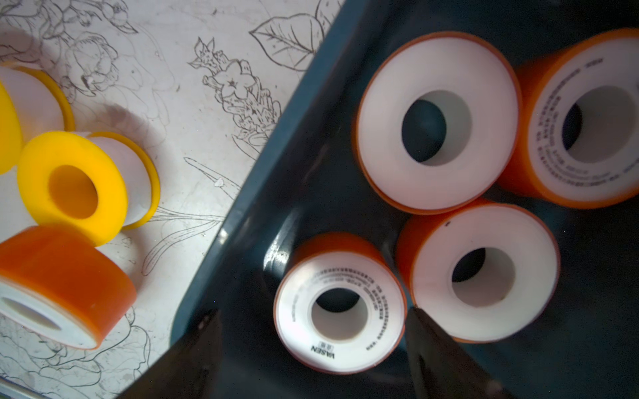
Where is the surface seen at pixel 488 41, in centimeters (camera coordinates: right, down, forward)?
(8.8, -7.3, 11.3)

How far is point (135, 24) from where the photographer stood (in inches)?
4.80

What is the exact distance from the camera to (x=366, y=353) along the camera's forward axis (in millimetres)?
117

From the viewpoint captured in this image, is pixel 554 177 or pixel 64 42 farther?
pixel 64 42

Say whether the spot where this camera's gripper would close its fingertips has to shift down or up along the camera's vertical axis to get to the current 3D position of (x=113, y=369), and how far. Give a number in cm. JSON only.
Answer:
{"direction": "down", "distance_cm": 7.4}

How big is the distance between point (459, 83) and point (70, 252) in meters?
0.202

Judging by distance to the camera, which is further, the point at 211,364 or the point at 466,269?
the point at 466,269

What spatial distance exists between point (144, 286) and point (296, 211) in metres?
0.121

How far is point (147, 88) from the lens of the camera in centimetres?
12.9

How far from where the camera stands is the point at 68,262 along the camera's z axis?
0.377ft

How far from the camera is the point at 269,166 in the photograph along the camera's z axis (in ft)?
0.222

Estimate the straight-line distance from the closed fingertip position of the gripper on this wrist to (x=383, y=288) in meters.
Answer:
0.038

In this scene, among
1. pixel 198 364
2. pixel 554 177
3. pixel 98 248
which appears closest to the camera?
pixel 198 364

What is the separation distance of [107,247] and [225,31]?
0.150 metres

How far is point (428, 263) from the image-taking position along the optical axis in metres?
0.111

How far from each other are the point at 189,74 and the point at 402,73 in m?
0.113

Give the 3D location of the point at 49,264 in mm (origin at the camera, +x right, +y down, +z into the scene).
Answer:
(-130, 32, 110)

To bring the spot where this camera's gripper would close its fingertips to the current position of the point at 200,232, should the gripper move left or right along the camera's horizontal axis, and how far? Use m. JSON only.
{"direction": "left", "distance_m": 0.075}

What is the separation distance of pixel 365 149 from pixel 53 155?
0.156 m

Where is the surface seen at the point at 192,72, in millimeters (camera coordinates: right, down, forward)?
(-68, -65, 126)

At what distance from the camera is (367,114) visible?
95 millimetres

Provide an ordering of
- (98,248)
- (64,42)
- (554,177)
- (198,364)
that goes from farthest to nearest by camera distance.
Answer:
1. (98,248)
2. (64,42)
3. (554,177)
4. (198,364)

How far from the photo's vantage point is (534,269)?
0.109 m

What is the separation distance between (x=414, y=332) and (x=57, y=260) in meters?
0.174

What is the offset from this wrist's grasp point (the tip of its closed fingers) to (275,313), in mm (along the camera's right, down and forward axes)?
(-20, 5, 18)

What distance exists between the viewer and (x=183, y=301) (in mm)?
81
